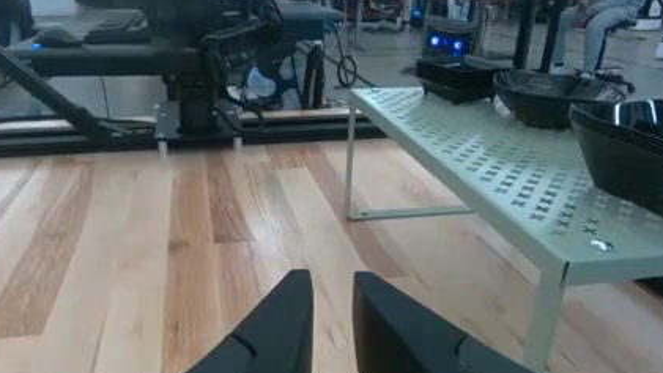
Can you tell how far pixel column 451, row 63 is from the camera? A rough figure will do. Approximately 0.48 metres
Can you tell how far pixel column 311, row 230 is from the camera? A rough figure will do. Approximately 0.52 metres
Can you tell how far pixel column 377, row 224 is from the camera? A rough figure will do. Approximately 0.54 metres
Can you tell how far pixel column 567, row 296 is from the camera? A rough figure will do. Approximately 0.44 metres
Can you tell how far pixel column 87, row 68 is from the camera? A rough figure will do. Approximately 1.16 metres
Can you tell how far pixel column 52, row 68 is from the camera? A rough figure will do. Approximately 1.14 metres
